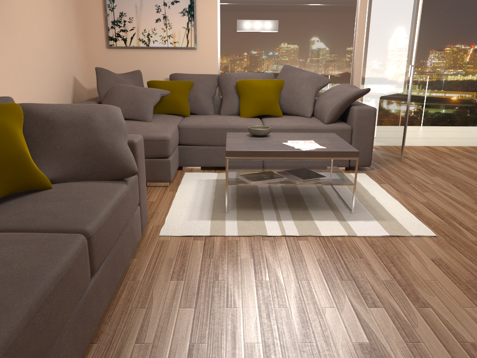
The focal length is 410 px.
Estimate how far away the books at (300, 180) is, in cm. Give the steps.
Endpoints: (278, 172), (323, 177)
Physical span: about 41.4 cm
Apparent span = sqrt((323 - 278)^2 + (177 - 172)^2) = 45 px
Depth = focal length * physical span / apparent span = 410 * 41.4 / 45 = 377.2 cm
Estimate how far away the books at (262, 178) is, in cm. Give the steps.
Endpoints: (240, 179), (282, 176)
Physical span: about 37.6 cm
Apparent span = sqrt((282 - 240)^2 + (179 - 176)^2) = 42 px
Depth = focal length * physical span / apparent span = 410 * 37.6 / 42 = 367.0 cm
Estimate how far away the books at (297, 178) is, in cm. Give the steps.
Endpoints: (281, 175), (323, 175)
Physical span: about 38.3 cm
Apparent span = 323 - 281 = 42 px
Depth = focal length * physical span / apparent span = 410 * 38.3 / 42 = 373.9 cm
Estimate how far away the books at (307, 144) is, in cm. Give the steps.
Endpoints: (283, 143), (325, 147)
Physical span: about 37.7 cm
Apparent span = sqrt((325 - 283)^2 + (147 - 143)^2) = 42 px
Depth = focal length * physical span / apparent span = 410 * 37.7 / 42 = 368.0 cm
